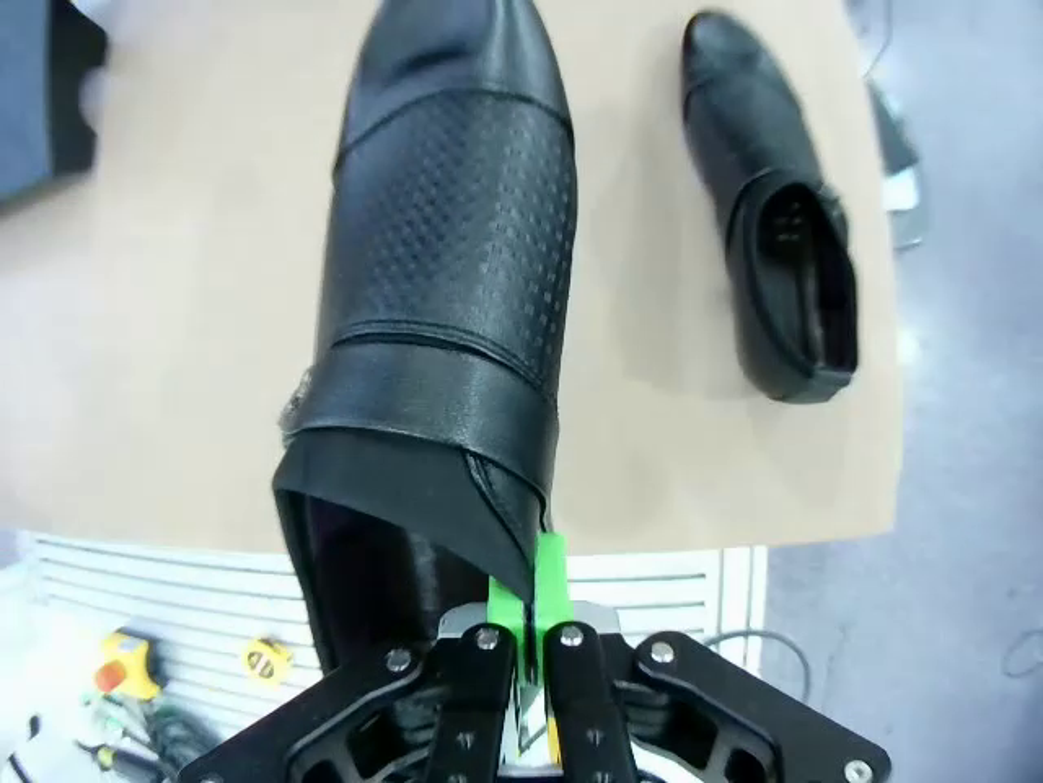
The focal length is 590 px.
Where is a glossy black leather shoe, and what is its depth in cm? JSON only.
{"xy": [414, 473], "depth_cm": 11.5}
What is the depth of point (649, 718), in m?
0.10
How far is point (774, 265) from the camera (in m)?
0.34
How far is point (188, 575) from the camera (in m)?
0.63
